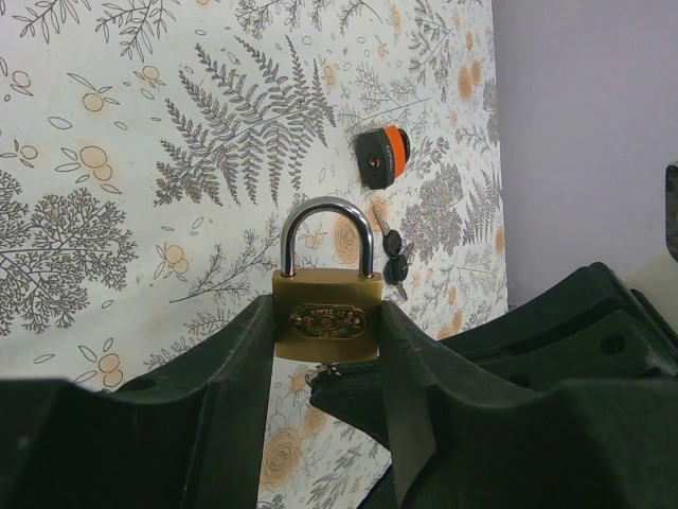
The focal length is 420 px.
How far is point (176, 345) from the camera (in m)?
0.222
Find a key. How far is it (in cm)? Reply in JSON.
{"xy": [392, 238], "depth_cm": 37.4}
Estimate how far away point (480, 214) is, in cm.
54.8
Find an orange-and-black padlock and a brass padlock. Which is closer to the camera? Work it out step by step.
Orange-and-black padlock: pixel (382, 148), depth ≈ 31.9 cm
Brass padlock: pixel (325, 308), depth ≈ 13.6 cm
Compare the depths: 13.6 < 31.9
Closer to the camera: brass padlock
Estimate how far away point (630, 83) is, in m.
0.505
